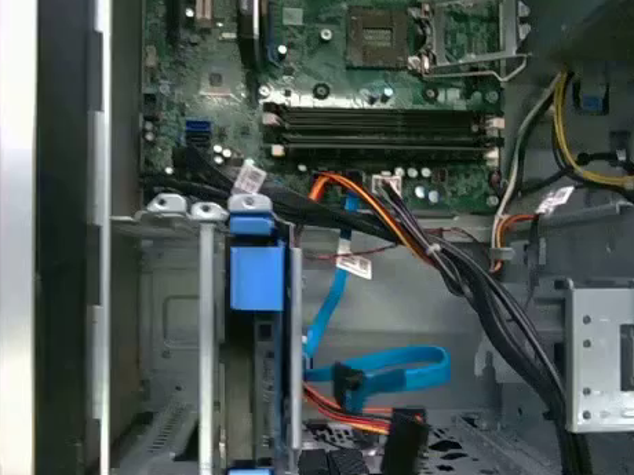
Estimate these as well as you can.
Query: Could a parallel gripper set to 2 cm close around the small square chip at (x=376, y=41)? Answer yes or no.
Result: No.
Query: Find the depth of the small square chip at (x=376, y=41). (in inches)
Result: 15.0 in.
